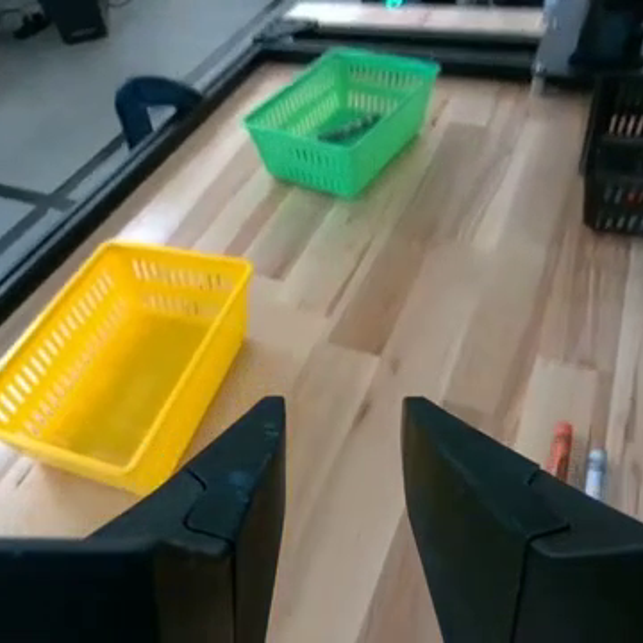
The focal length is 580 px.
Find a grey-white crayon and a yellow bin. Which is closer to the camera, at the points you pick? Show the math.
Grey-white crayon: pixel (597, 461), depth ≈ 29.3 cm
Yellow bin: pixel (97, 393), depth ≈ 37.1 cm
Comparison: 29.3 < 37.1
Closer to the camera: grey-white crayon
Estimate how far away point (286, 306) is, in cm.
40.8
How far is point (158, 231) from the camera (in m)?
0.485
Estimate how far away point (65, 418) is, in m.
0.358
